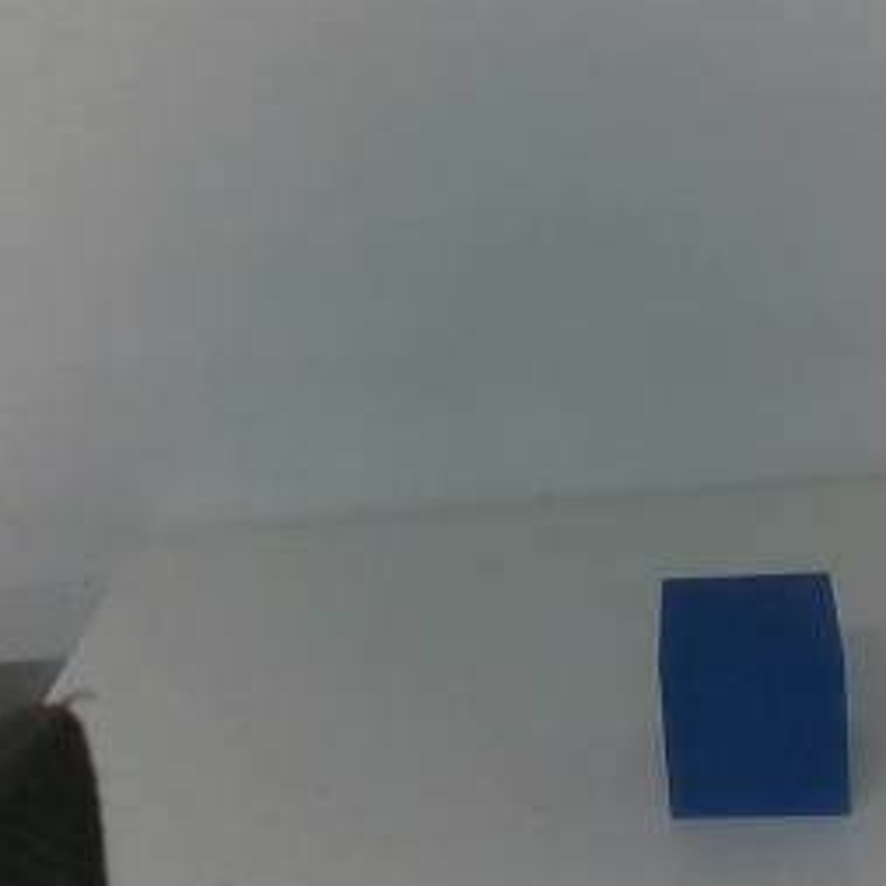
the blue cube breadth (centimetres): 4.9
